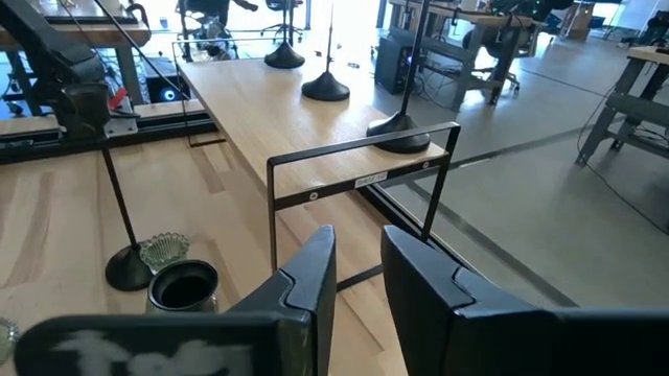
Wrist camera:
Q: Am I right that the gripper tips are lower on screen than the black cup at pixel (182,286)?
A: No.
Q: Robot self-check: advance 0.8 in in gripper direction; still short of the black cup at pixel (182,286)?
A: Yes
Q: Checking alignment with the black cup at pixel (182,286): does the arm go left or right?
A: Left for the black cup at pixel (182,286).
